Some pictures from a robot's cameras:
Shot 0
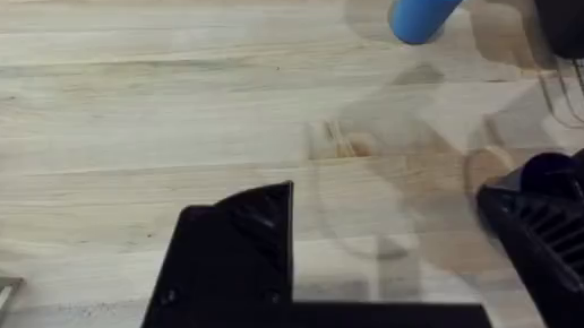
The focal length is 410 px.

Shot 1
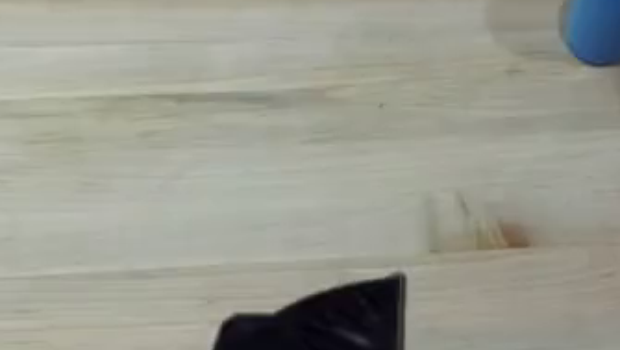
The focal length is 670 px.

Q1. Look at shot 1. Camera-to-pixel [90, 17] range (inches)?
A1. 22.6 inches.

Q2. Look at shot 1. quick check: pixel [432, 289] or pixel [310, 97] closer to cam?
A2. Pixel [432, 289].

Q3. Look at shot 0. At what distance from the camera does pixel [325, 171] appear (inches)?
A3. 18.7 inches.

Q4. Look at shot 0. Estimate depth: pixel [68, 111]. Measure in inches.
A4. 19.0 inches.

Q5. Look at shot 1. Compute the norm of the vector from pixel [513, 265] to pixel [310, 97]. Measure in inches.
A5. 7.9 inches.

